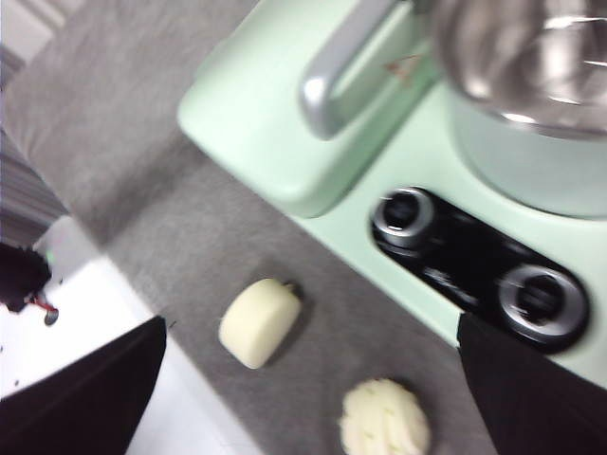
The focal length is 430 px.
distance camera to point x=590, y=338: 8.4 inches
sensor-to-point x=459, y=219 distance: 10.2 inches
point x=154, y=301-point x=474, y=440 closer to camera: point x=474, y=440
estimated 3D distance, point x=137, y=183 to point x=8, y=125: 12.5 inches
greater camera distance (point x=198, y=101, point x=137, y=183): point x=137, y=183
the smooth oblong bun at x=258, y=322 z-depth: 12.0 inches
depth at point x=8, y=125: 24.8 inches
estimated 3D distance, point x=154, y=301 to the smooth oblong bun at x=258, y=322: 5.7 inches
